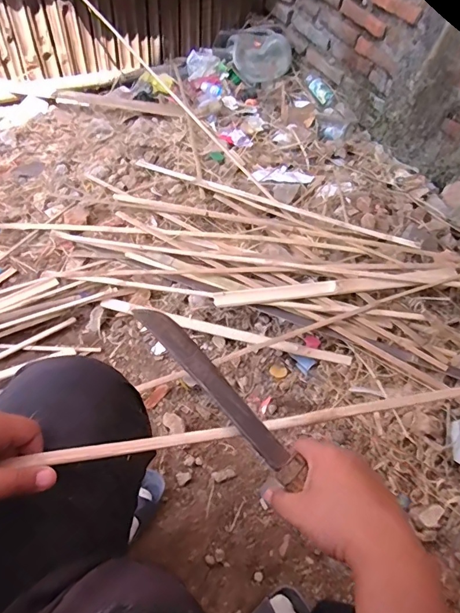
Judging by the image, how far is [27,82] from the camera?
140.4cm

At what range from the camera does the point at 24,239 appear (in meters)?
1.096

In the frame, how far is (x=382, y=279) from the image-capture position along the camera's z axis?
1.006 m

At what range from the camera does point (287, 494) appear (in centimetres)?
38.2

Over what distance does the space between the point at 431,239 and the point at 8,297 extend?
1060 mm

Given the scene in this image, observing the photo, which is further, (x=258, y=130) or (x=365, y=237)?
(x=258, y=130)

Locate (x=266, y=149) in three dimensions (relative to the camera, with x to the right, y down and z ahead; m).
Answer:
(0.116, -0.501, 1.369)

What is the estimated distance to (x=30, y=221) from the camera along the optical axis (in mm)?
1143

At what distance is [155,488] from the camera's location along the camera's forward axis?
2.482ft

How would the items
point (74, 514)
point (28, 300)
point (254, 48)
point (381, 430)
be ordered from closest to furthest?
point (74, 514) < point (381, 430) < point (28, 300) < point (254, 48)

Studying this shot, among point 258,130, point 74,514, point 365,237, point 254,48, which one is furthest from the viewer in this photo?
point 254,48

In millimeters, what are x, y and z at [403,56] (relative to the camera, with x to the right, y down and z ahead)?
(508, -731, 1257)

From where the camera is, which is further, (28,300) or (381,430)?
(28,300)

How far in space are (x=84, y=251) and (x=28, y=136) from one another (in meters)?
0.514

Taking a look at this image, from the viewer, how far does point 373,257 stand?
3.543 ft

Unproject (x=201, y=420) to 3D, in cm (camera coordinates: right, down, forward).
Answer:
(-5.8, 23.2, 87.0)

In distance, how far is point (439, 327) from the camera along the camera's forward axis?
3.043 feet

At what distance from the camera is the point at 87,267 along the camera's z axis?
104.9 centimetres

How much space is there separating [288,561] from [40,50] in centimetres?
156.6

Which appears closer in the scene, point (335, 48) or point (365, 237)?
point (365, 237)

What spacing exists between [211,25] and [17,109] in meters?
0.776

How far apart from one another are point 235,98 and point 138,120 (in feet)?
1.184

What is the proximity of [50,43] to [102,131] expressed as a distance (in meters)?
0.328
